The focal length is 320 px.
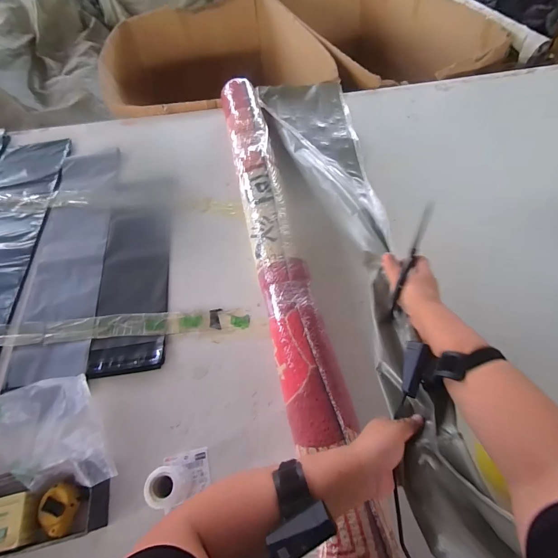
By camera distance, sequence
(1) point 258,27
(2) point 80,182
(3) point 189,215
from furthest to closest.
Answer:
(1) point 258,27 → (2) point 80,182 → (3) point 189,215

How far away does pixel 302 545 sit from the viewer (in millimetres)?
309

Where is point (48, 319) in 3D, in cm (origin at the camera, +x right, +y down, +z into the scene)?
(-48.2, 8.4, 66.1)

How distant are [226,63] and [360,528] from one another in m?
2.047

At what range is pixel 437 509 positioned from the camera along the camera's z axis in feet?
1.271

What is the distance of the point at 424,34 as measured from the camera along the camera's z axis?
1505 millimetres

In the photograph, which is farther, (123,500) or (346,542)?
(123,500)

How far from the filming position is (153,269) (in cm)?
72.0

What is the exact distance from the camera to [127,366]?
612 mm

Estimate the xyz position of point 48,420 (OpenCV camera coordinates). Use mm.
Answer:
(-384, 236, 525)

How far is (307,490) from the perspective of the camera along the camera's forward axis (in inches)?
13.78

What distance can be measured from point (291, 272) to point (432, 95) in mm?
849

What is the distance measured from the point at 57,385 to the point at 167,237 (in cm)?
36.6

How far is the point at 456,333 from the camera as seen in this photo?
393 mm

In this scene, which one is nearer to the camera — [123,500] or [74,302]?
[123,500]

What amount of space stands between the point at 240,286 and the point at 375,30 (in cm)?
182.8

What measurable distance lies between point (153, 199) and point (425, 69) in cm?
156.2

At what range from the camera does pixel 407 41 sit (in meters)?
1.604

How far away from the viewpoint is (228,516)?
0.338 meters

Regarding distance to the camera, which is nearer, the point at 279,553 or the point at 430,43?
the point at 279,553

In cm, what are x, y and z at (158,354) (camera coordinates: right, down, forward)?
(-23.6, 14.8, 61.7)

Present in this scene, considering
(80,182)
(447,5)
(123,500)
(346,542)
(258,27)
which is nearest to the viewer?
(346,542)

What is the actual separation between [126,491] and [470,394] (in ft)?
1.769
